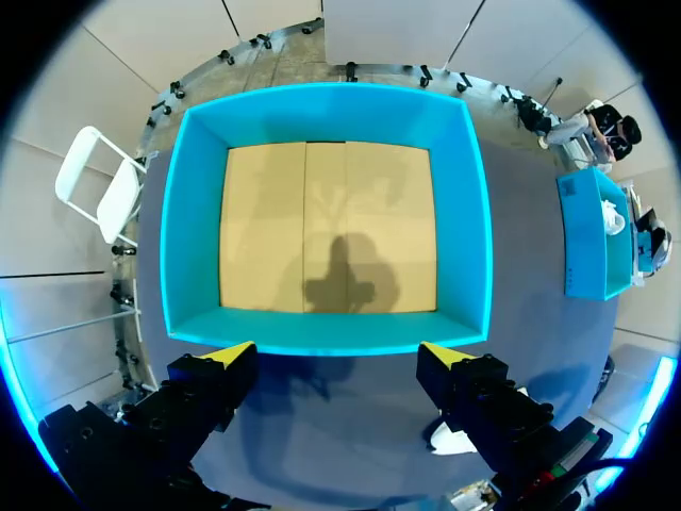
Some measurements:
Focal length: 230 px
In this image, the depth of the spot at (383, 407) is roughly 13.5 in.
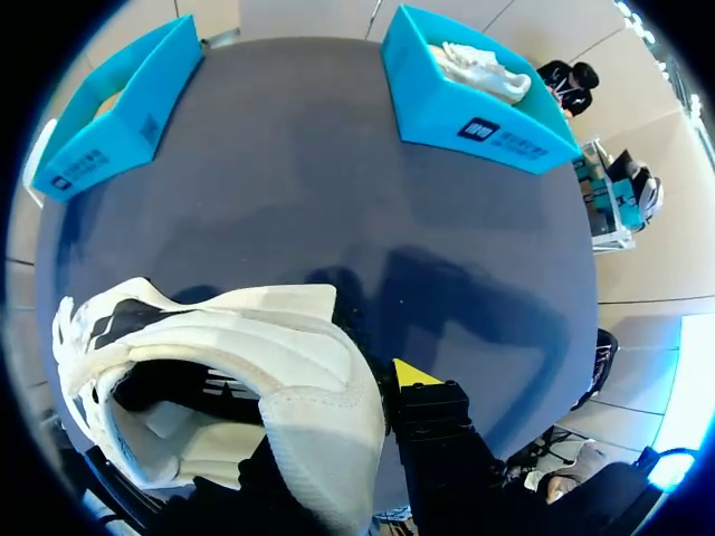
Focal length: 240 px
In this image, the depth of the spot at (226, 200) is roughly 9.8 in.
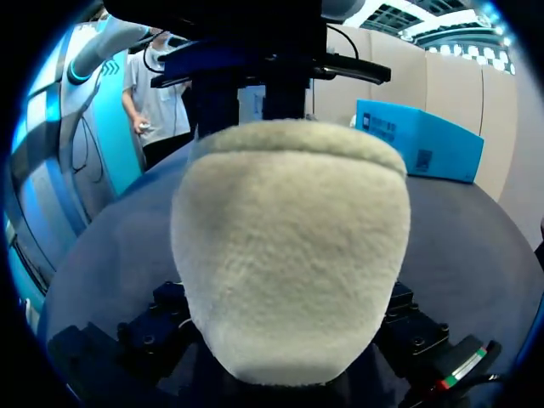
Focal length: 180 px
In this image, the depth of the spot at (223, 285) is roughly 1.7 in.
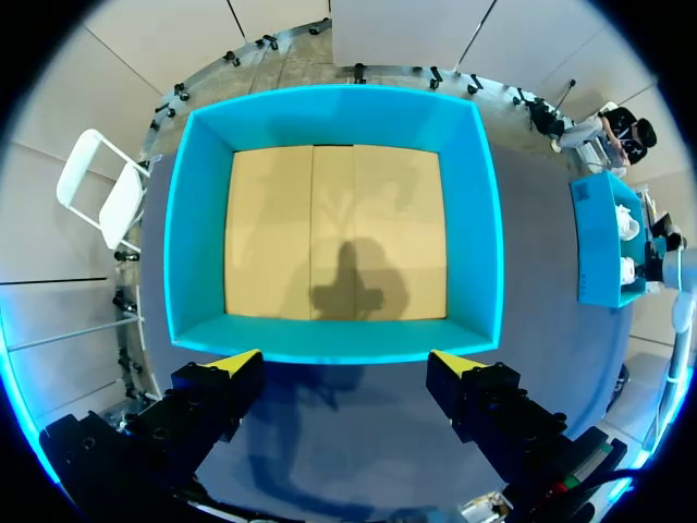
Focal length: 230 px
In this image, the depth of the spot at (282, 208) is roughly 13.3 in.
